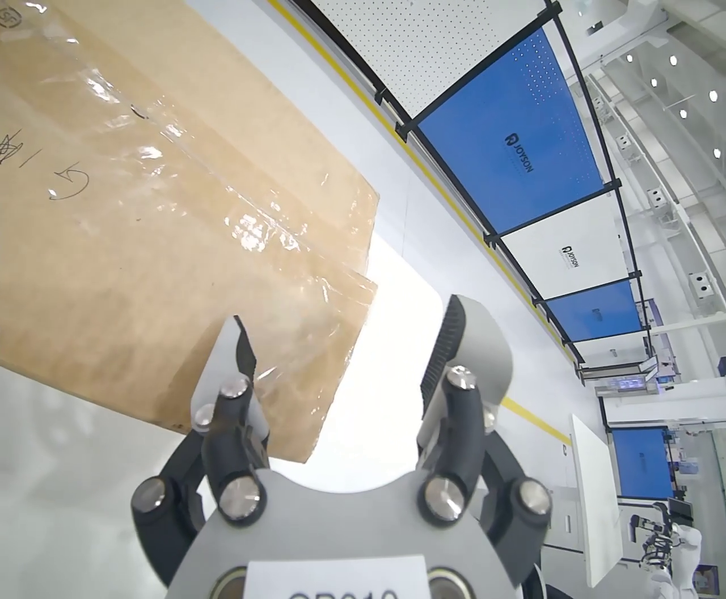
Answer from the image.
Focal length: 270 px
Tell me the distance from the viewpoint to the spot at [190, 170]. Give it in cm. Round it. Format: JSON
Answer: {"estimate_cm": 15}
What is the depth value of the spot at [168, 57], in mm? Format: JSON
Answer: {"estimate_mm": 158}
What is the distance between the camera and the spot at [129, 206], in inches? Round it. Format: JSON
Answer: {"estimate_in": 5}
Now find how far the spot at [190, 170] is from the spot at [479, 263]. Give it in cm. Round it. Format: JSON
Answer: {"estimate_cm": 274}
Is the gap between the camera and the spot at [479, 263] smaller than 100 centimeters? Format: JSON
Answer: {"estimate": false}
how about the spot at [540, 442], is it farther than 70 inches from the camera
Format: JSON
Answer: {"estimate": true}
